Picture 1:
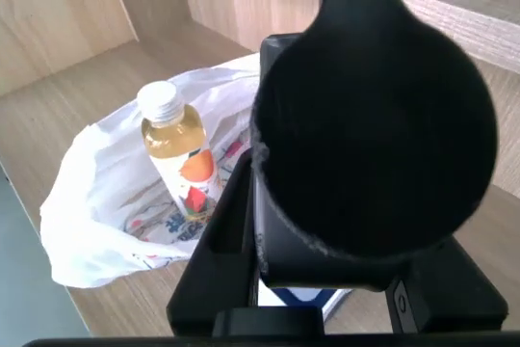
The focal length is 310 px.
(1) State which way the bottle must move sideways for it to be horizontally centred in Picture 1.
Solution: Right
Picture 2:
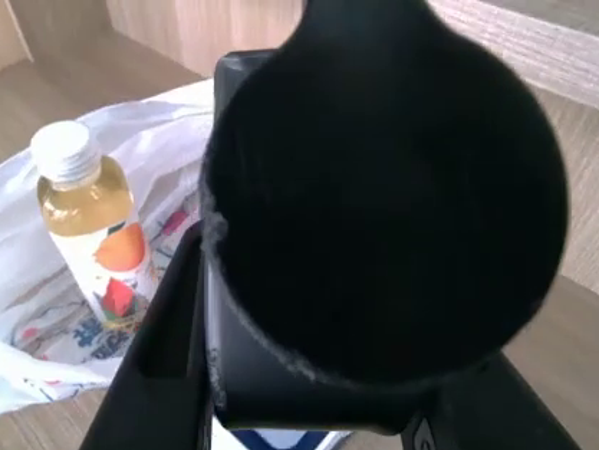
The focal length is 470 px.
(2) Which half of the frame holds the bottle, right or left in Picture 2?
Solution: Left
